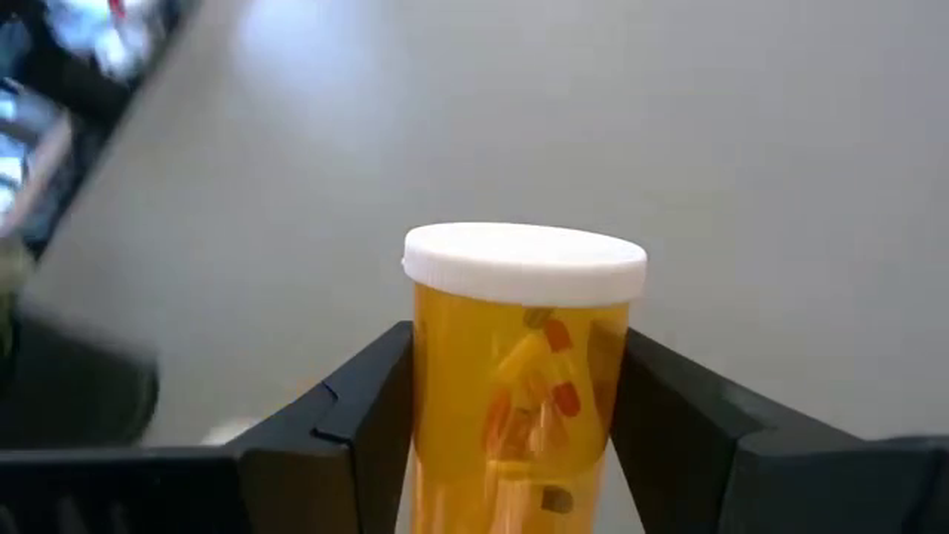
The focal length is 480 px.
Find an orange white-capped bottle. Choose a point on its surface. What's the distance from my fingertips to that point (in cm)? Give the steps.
Where the fingertips would meet: at (515, 347), depth ≈ 10.9 cm
Orange white-capped bottle: at (510, 377), depth ≈ 7.8 cm
Forward = object depth − fingertip depth = 7.8 − 10.9 = -3.1 cm
Right of the fingertips ≈ -0.4 cm
Down from the fingertips ≈ 0.0 cm
Total distance = √(forward² + right² + down²) = √((-3.1)² + (-0.4)² + 0.0²) = 3.1 cm
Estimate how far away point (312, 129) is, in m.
0.317
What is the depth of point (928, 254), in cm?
15.0
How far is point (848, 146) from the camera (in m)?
0.171
